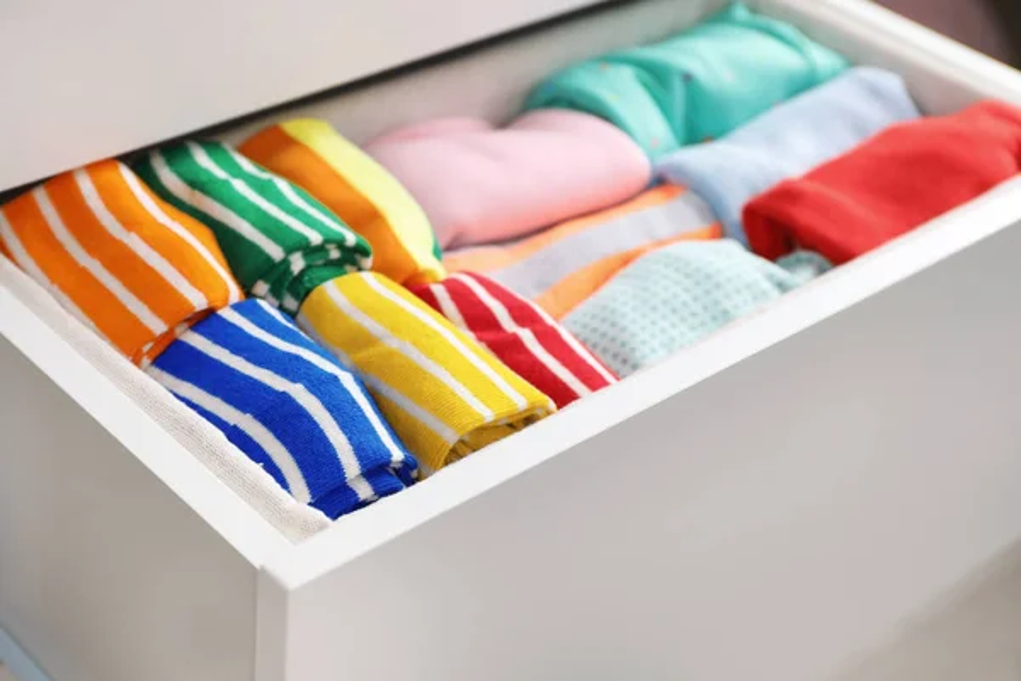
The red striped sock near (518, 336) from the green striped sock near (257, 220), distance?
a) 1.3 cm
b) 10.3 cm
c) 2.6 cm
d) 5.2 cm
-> b)
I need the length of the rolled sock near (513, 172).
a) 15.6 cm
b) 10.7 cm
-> b)
